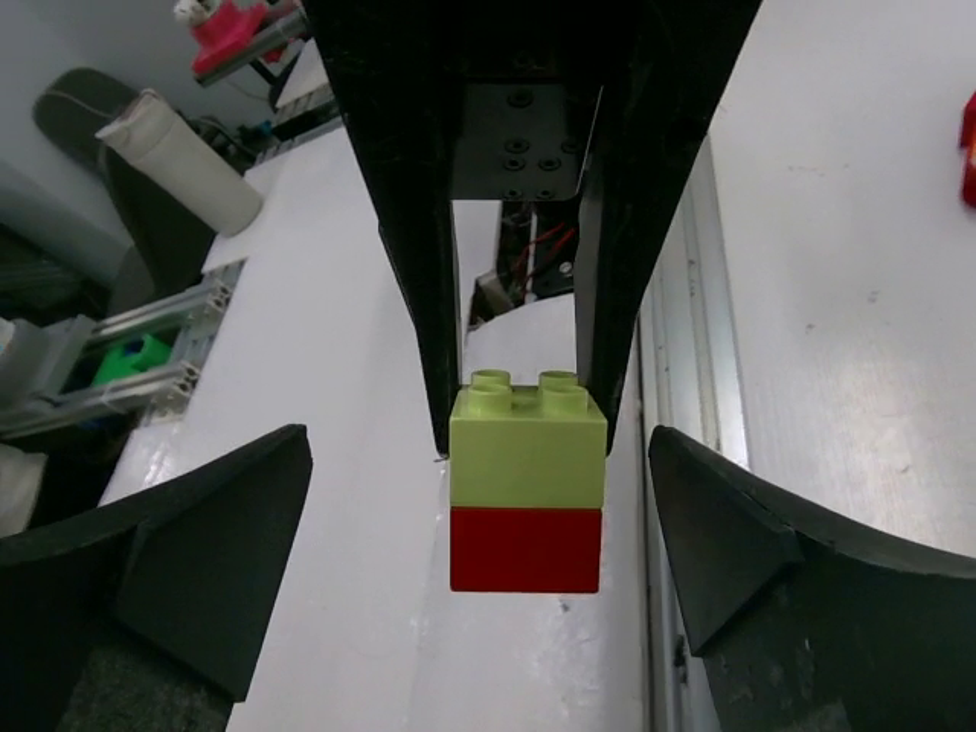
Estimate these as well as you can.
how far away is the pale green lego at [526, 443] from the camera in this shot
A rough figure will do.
roughly 120 mm
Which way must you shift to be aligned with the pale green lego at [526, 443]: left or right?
right
